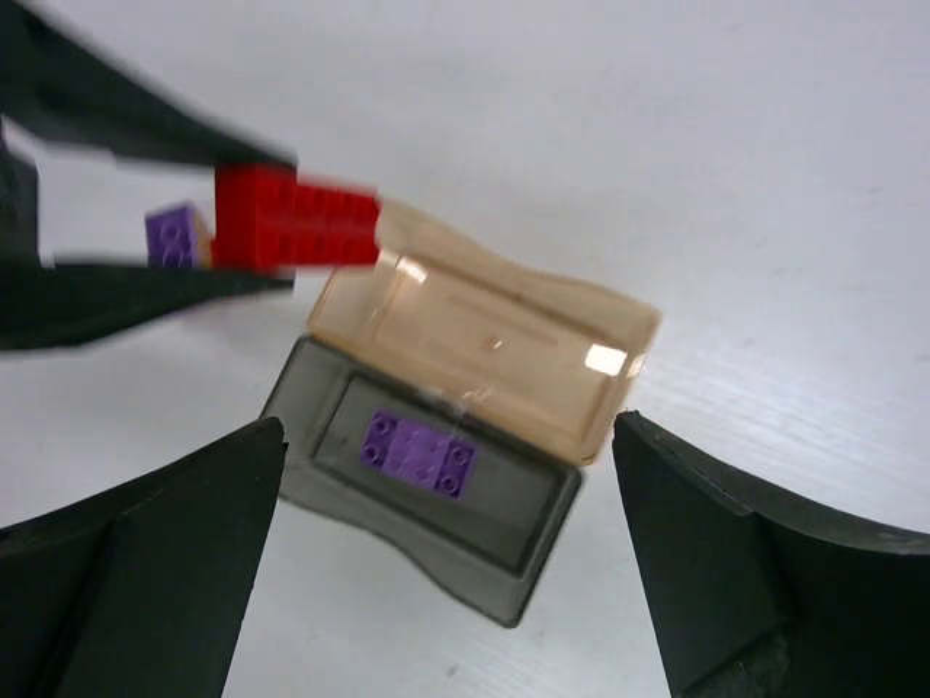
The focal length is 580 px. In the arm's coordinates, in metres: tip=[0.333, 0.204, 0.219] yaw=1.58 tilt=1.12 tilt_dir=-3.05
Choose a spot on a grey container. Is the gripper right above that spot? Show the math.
Grey container: pixel (423, 496)
Spot straight below the gripper: (516, 464)
Gap right in the image ≈ -0.055 m
Gap up in the image ≈ -0.018 m
Image right, in the arm's axes = (cos(yaw), sin(yaw)) = (cos(1.58), sin(1.58)) = (-0.009, 1.000)
Image up, in the arm's axes = (-sin(yaw), cos(yaw)) = (-1.000, -0.009)
Move = gap right · image right + gap up · image up = -0.055 · (-0.009, 1.000) + (-0.018) · (-1.000, -0.009) = (0.018, -0.055) m
New position = tip + move = (0.333, 0.204) + (0.018, -0.055) = (0.351, 0.149) m
Length of the move = √(0.018² + (-0.055)²) = 0.058 m
Lined up (within 0.02 m)? 0.058 ≥ 0.02, so no
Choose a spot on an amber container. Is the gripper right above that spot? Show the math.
Amber container: pixel (494, 342)
Spot straight below the gripper: (516, 464)
Gap right in the image ≈ -0.010 m
Gap up in the image ≈ 0.070 m
Image right, in the arm's axes = (cos(yaw), sin(yaw)) = (cos(1.58), sin(1.58)) = (-0.009, 1.000)
Image up, in the arm's axes = (-sin(yaw), cos(yaw)) = (-1.000, -0.009)
Move = gap right · image right + gap up · image up = -0.010 · (-0.009, 1.000) + 0.070 · (-1.000, -0.009) = (-0.070, -0.011) m
New position = tip + move = (0.333, 0.204) + (-0.070, -0.011) = (0.263, 0.193) m
Length of the move = √((-0.070)² + (-0.011)²) = 0.071 m
Lined up (within 0.02 m)? 0.071 ≥ 0.02, so no
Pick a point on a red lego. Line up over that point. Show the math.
Red lego: pixel (292, 218)
Spot straight below the gripper: (516, 464)
Gap right in the image ≈ -0.054 m
Gap up in the image ≈ 0.071 m
Image right, in the arm's axes = (cos(yaw), sin(yaw)) = (cos(1.58), sin(1.58)) = (-0.009, 1.000)
Image up, in the arm's axes = (-sin(yaw), cos(yaw)) = (-1.000, -0.009)
Move = gap right · image right + gap up · image up = -0.054 · (-0.009, 1.000) + 0.071 · (-1.000, -0.009) = (-0.071, -0.055) m
New position = tip + move = (0.333, 0.204) + (-0.071, -0.055) = (0.262, 0.149) m
Length of the move = √((-0.071)² + (-0.055)²) = 0.090 m
Lined up to begin with (within 0.02 m)? 0.090 ≥ 0.02, so no
